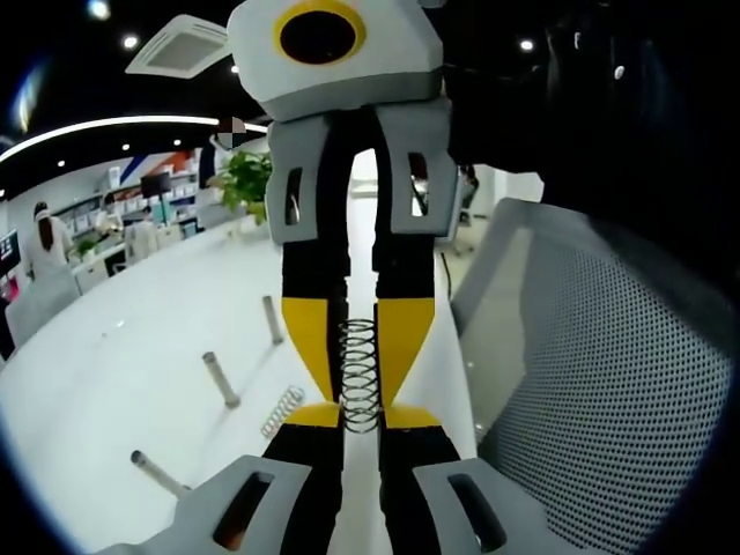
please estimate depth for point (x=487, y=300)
About 274 mm.

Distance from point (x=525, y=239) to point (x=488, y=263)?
About 65 mm.

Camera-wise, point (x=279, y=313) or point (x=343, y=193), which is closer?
Point (x=343, y=193).

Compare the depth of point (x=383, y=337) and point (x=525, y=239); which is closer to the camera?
Point (x=383, y=337).

